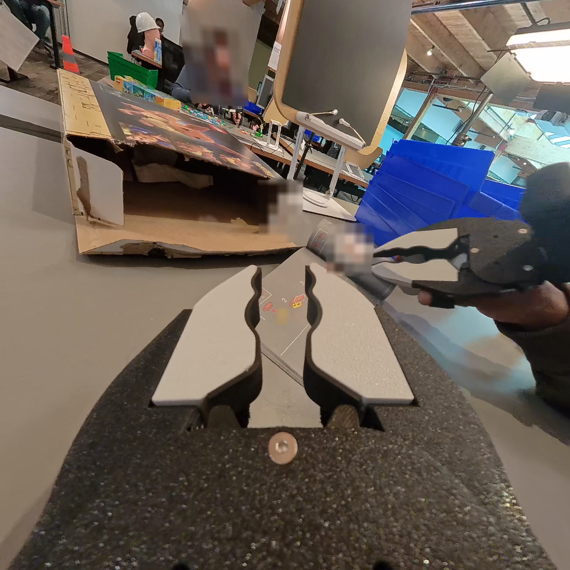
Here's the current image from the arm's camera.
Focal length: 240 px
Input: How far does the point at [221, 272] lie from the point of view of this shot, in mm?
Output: 264
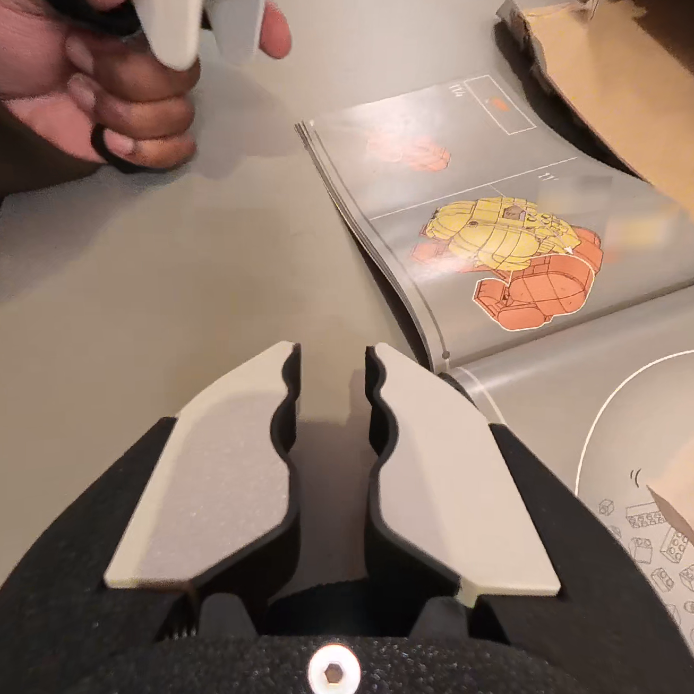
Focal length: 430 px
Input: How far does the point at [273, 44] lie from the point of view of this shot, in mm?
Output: 195
